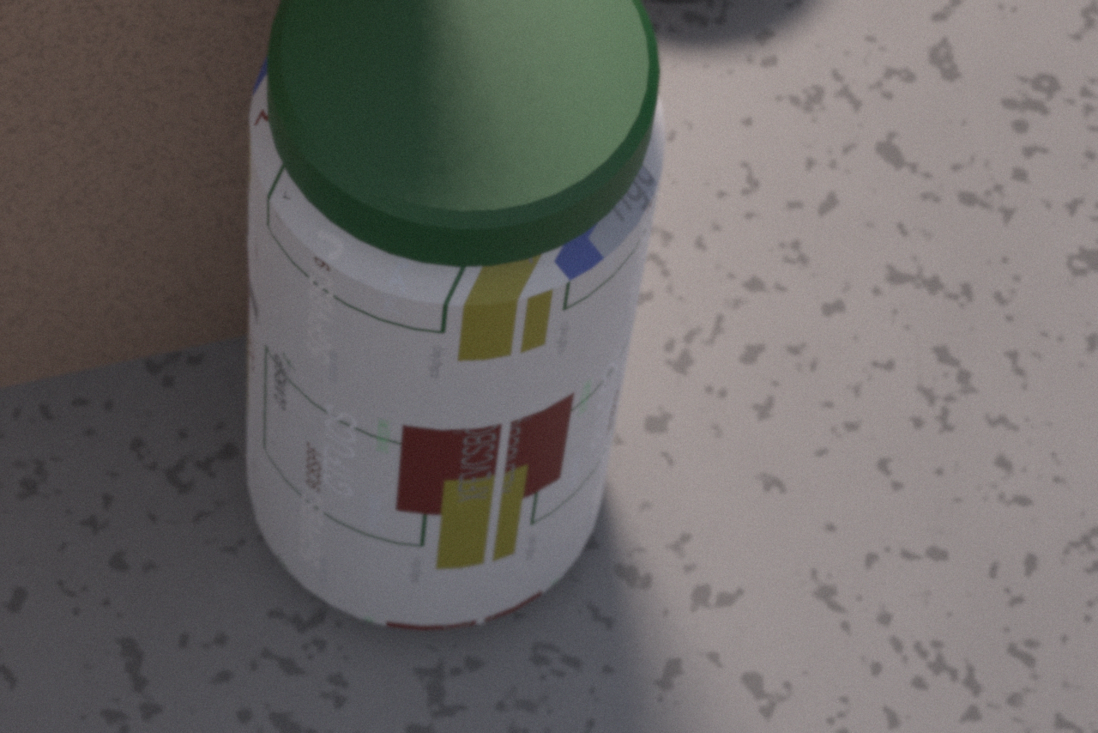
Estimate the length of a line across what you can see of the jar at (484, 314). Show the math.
Actual size ≈ 6.5 cm
Endpoints: (247, 313), (634, 316)
Size in pixels = √((634 − 247)² + (316 − 313)²) = 387 px
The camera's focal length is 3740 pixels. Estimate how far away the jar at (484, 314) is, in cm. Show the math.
Depth = focal length × actual size / size in pixels = 3740 × 6.5 / 387 = 62.8 cm
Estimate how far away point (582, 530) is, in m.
0.674
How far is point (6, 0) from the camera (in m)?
0.594
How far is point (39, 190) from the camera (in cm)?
64.4
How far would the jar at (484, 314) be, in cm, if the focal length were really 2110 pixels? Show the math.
Depth = focal length × actual size / size in pixels = 2110 × 6.5 / 387 = 35.4 cm
